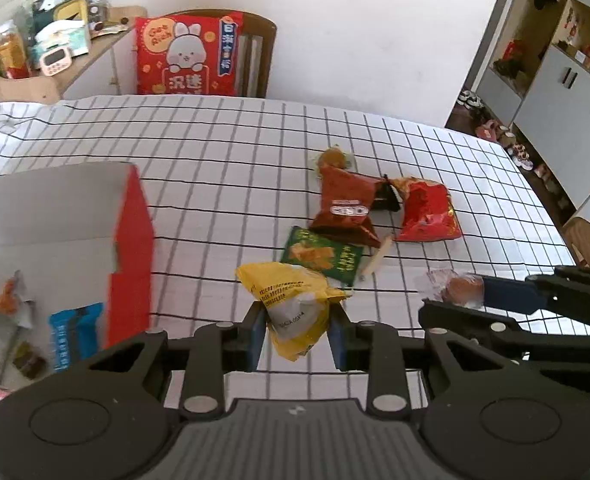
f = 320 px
Operator: what is distance of the bright red bag seen at (426, 214) to the camera
Round it.
Robot: 36 cm
Operator: Which one is more distant from the lens: the green packet seen at (321, 257) or the small black pack seen at (385, 199)?
Robot: The small black pack
Operator: Is the pale stick seen at (377, 260) nearer the camera than the table seen at (222, 148), or is it the reverse?
Robot: The pale stick
Operator: What depth would a depth sensor at the camera report for pixel (76, 350)? Round it.
Robot: 22 cm
Operator: Which is the more distant of pixel (514, 339) and pixel (162, 81)?
Robot: Pixel (162, 81)
Operator: At what distance from the camera does the dark red Oreo bag seen at (344, 208) appear? Round it.
Robot: 35 cm
